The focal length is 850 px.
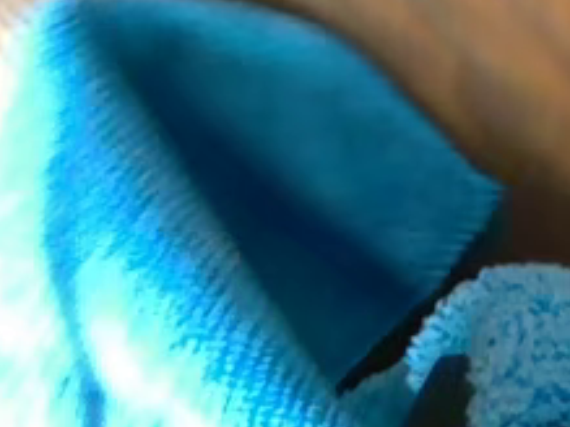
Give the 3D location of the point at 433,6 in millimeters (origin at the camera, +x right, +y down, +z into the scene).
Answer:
(30, -42, 168)

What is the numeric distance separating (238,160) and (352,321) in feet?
0.13

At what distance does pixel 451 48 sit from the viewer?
0.555ft

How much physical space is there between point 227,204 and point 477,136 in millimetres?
52

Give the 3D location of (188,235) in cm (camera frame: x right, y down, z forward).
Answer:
(-1.4, 0.3, 14.0)

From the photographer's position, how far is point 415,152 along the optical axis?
172 millimetres

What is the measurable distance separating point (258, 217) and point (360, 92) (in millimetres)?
32

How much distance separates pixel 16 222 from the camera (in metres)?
0.17

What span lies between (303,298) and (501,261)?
4.2 cm

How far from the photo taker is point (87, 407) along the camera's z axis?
177 millimetres

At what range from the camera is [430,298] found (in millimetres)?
174

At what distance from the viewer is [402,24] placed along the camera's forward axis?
17.0 centimetres

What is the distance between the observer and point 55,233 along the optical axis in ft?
0.53

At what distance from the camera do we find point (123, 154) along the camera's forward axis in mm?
150

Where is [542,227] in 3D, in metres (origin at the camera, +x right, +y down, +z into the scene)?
(0.054, 0.003, 0.173)

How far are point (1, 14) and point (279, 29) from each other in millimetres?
56

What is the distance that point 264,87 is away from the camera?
16.9 cm
